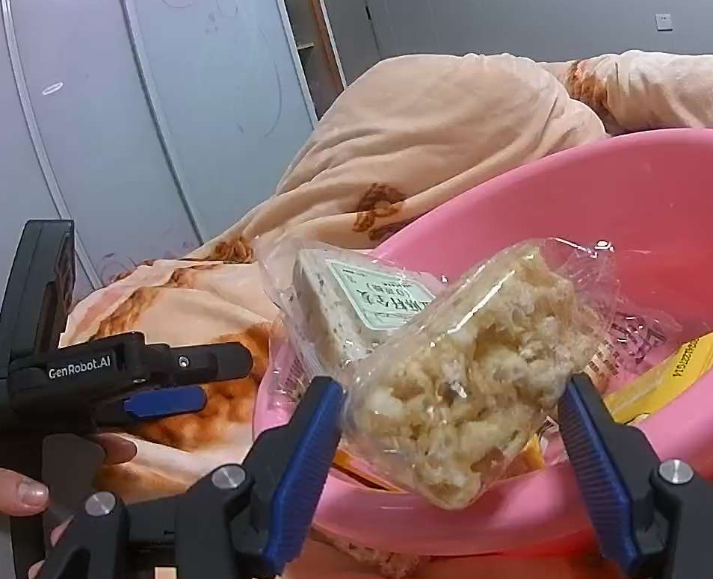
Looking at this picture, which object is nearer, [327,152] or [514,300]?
[514,300]

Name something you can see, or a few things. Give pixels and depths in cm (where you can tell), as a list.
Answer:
- yellow packet [681, 368]
- sliding-door wardrobe [39, 99]
- pink bowl [711, 226]: 20.5 cm
- clear-wrapped puffed-rice cake [472, 376]

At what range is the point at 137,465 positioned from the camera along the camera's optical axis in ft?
0.79

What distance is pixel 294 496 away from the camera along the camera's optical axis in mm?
84

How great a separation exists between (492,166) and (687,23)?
2.22 metres

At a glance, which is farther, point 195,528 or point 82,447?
point 82,447

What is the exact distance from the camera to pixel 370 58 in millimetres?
3145

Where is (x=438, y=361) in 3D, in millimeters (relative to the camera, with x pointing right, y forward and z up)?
(19, 109, -18)

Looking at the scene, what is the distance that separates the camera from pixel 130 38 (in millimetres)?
1608

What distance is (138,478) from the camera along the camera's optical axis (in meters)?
0.23

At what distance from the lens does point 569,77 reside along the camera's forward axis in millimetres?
623

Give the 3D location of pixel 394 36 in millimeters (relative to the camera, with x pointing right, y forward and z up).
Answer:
(218, 3060, 1874)

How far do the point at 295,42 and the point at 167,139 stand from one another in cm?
83.4

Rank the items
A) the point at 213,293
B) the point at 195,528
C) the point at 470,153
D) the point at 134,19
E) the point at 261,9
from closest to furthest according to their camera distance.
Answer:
the point at 195,528 < the point at 213,293 < the point at 470,153 < the point at 134,19 < the point at 261,9

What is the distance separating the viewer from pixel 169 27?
1699 mm

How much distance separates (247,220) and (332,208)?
135mm

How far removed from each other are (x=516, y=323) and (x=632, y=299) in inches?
8.65

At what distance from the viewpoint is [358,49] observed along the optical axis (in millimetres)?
3057
